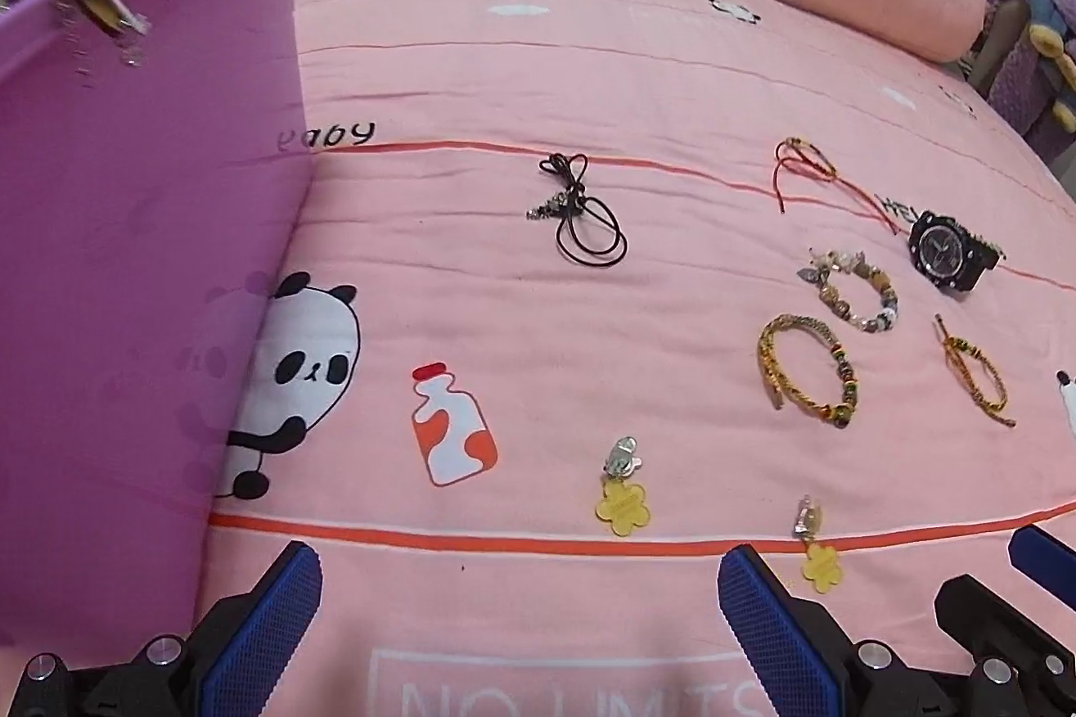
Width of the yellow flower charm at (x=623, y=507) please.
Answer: Approx. 2.0 cm
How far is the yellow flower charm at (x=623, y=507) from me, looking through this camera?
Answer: Approx. 17.9 cm
